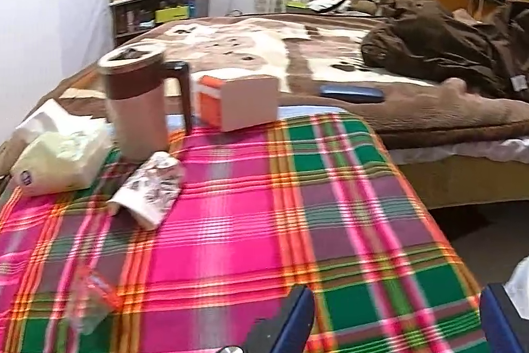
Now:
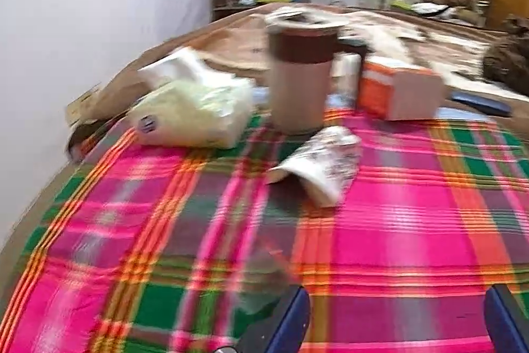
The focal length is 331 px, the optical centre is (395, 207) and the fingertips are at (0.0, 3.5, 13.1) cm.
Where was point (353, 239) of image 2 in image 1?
[167, 257]
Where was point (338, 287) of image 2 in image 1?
[149, 303]
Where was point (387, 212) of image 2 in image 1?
[202, 226]
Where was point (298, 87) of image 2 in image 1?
[131, 120]
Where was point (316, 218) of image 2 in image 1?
[142, 242]
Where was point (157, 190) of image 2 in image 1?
[34, 238]
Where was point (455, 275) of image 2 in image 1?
[257, 280]
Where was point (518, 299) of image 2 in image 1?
[320, 299]
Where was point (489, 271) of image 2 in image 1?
[293, 271]
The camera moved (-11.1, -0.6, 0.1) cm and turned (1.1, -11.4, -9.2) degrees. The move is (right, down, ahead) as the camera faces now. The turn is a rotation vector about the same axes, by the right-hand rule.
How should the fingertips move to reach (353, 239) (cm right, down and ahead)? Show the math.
In image 1: (167, 257)
Lens distortion: too large to triangulate
Estimated depth ~ 25.1 cm
Right of the camera = (x - centre x) * depth / focal length = (353 - 395) * 25.1 / 331 = -3.2 cm
Down from the camera = (y - centre y) * depth / focal length = (239 - 207) * 25.1 / 331 = 2.4 cm
From the fingertips = (right, down, depth) - fingertips = (-3.2, 2.4, 25.1) - (0.0, 3.5, 13.1) = (-3.2, -1.1, 12.0) cm
Between the fingers? no
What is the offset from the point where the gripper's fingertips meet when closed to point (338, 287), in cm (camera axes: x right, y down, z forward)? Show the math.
In image 1: (149, 303)
Lens distortion: too large to triangulate
Estimated depth ~ 21.6 cm
Right of the camera ~ -3.9 cm
Down from the camera ~ 5.4 cm
From the fingertips = (right, down, depth) - fingertips = (-3.9, 5.4, 21.6) - (0.0, 3.5, 13.1) = (-3.9, 1.9, 8.5) cm
Between the fingers? no
